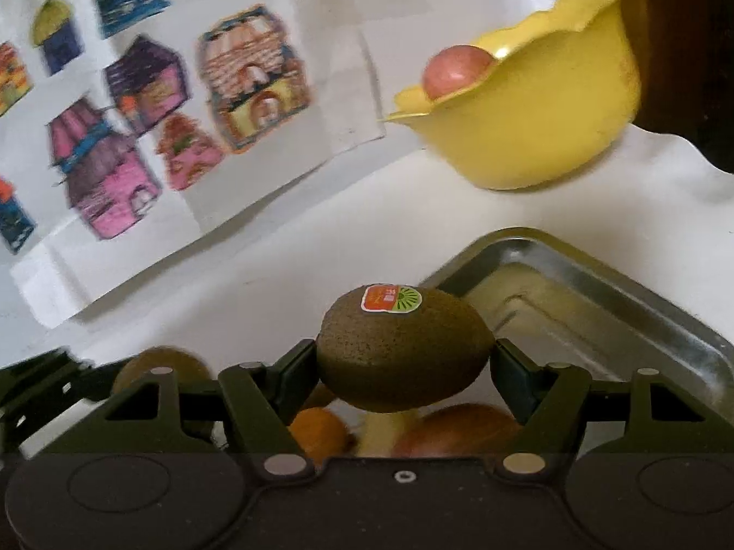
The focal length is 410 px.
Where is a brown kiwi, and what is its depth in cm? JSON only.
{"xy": [380, 362], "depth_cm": 10.1}
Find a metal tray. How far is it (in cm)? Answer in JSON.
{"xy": [565, 307], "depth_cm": 22.6}
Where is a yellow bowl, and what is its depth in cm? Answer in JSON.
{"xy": [559, 93], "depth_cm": 20.8}
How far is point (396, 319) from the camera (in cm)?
10.6
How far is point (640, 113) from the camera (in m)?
0.35
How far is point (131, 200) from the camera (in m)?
0.26
